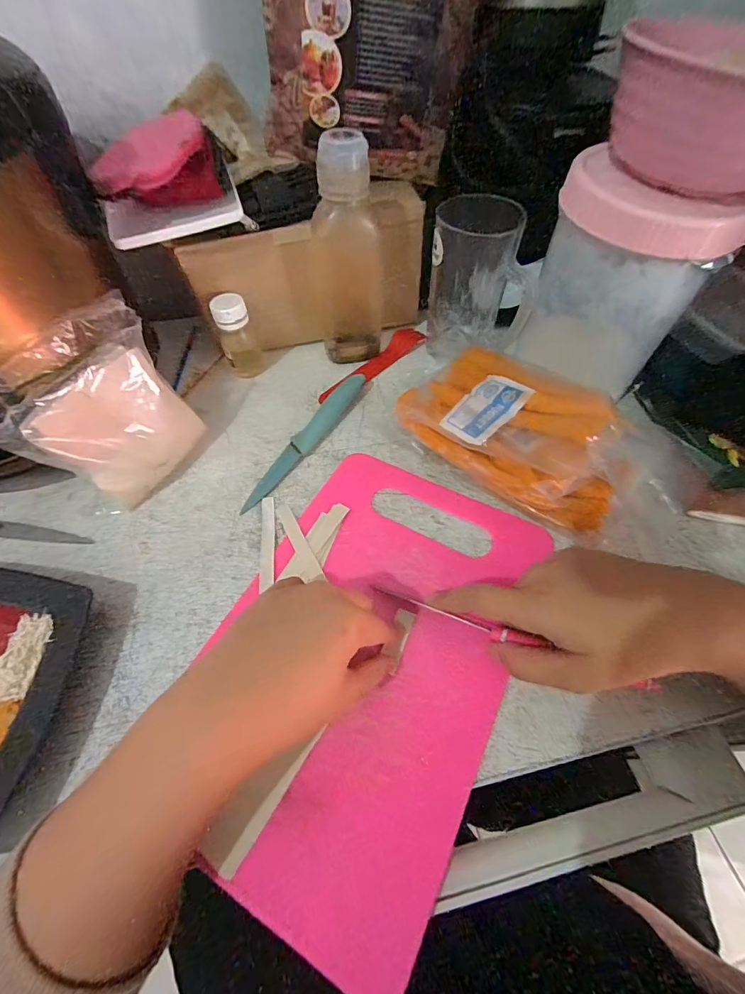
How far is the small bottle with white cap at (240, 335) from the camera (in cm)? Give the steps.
Opposite edges: (222, 293), (252, 377)
Physical size across the view ~ 9.0 cm
Size in the image = sqrt((252 - 222)**2 + (377 - 293)**2) = 89 px
Focal length ~ 400 px
Distance from the camera = focal length * physical size / size in the image = 400 * 9.0 / 89 = 40.4 cm
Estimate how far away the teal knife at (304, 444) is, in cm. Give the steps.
Opposite edges: (364, 374), (243, 515)
Physical size across the view ~ 17.3 cm
Size in the image = sqrt((364 - 243)**2 + (515 - 374)**2) = 186 px
Distance from the camera = focal length * physical size / size in the image = 400 * 17.3 / 186 = 37.2 cm
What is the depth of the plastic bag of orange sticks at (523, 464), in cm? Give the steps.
Opposite edges: (407, 389), (671, 521)
Physical size across the view ~ 24.5 cm
Size in the image = sqrt((671 - 407)**2 + (521 - 389)**2) = 295 px
Distance from the camera = focal length * physical size / size in the image = 400 * 24.5 / 295 = 33.2 cm
